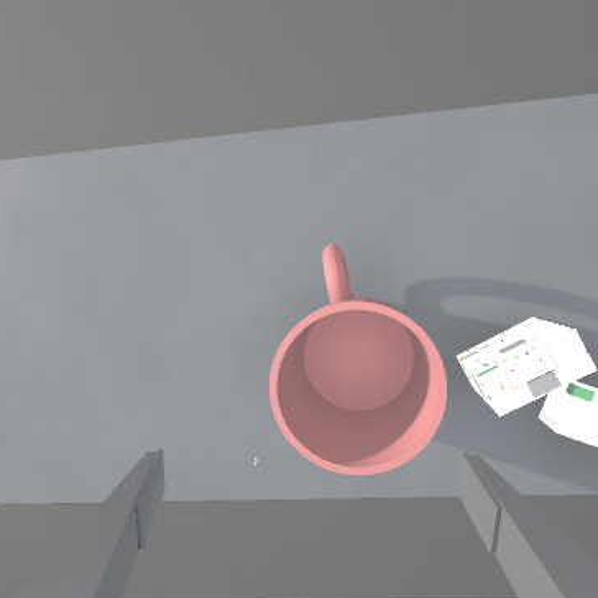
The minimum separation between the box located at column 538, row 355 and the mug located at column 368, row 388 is 0.8 inches.
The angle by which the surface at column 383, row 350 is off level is 0°.
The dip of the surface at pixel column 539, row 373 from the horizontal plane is 0°.
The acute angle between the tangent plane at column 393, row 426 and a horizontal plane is 88°.
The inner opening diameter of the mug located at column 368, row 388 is 2.9 inches.
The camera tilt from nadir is 7°.
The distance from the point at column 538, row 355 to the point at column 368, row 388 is 4.3 inches.
